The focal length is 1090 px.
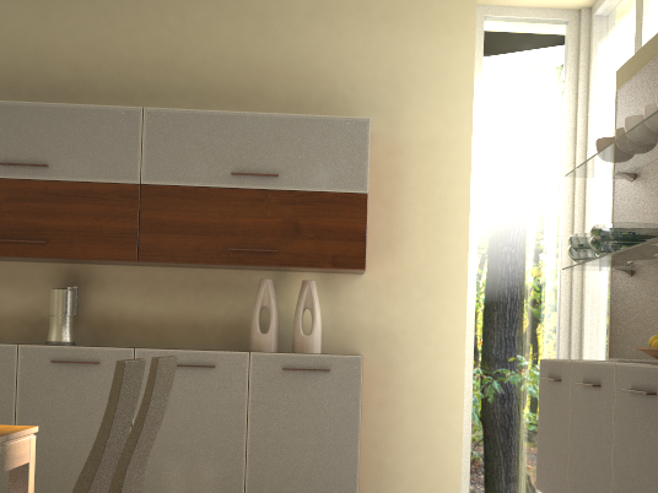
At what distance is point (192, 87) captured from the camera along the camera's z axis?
19.7 feet

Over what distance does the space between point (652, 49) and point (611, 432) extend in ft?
6.06

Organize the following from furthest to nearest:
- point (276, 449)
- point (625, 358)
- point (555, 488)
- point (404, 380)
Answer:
point (404, 380)
point (276, 449)
point (625, 358)
point (555, 488)

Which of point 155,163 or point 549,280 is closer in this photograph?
point 155,163

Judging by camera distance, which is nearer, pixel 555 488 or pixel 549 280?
pixel 555 488

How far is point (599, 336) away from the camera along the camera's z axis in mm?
5621

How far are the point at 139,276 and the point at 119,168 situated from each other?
0.63m

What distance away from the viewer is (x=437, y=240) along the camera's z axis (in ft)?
19.5

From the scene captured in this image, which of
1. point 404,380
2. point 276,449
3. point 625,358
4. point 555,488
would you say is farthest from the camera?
point 404,380

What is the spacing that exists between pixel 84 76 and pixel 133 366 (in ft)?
13.1

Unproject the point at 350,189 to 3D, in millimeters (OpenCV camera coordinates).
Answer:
(112, -290, 5628)

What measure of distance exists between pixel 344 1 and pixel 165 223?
1593 mm

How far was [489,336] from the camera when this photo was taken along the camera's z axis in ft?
19.7

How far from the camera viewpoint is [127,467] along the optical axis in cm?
272

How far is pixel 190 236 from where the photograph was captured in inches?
221

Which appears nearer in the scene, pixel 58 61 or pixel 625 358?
pixel 625 358

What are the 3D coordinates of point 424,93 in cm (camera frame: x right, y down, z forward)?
(52, -83, 602)

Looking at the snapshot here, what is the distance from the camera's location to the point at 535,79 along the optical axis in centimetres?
615

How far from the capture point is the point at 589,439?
3729mm

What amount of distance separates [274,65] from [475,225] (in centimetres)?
140

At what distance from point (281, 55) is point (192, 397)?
6.31 ft

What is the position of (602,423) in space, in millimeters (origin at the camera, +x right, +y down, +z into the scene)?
(916, 593, 3577)

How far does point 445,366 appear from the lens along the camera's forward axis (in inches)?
232
